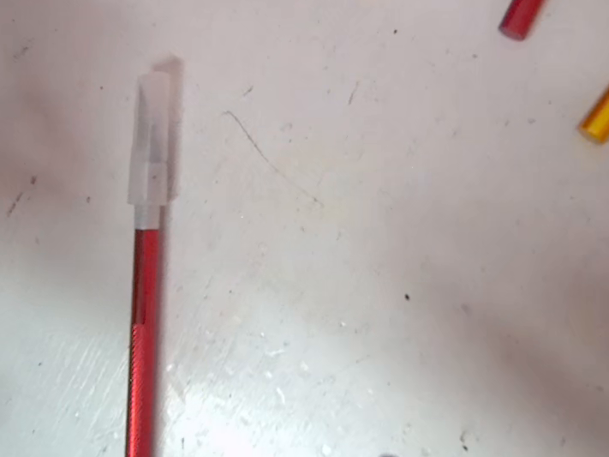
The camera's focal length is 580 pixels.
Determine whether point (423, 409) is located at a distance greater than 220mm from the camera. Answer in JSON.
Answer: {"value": false}
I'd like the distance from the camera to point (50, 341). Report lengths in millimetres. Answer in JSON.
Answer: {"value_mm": 204}
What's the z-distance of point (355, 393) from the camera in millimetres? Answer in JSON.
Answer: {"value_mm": 170}
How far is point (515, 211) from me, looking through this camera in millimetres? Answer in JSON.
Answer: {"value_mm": 158}
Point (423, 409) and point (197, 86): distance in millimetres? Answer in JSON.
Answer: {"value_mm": 116}
